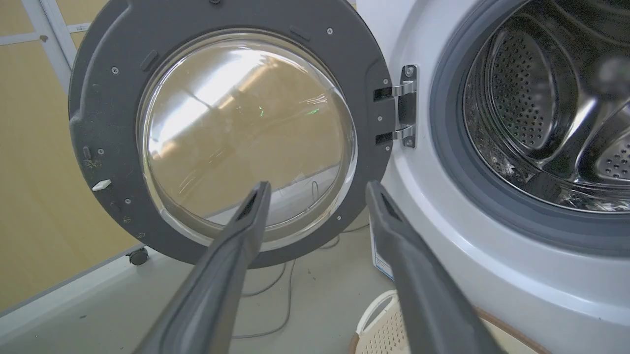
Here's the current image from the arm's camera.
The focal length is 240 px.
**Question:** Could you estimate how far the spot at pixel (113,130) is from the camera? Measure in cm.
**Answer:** Approx. 29.5 centimetres

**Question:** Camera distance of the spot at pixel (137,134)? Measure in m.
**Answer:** Approx. 0.303 metres

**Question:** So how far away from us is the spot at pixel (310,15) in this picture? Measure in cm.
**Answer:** Approx. 30.0 centimetres

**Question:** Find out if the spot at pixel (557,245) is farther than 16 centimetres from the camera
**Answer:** Yes

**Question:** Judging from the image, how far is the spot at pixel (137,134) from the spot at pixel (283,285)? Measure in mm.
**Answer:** Approx. 568 millimetres

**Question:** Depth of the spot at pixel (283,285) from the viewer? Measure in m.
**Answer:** Approx. 0.707 metres

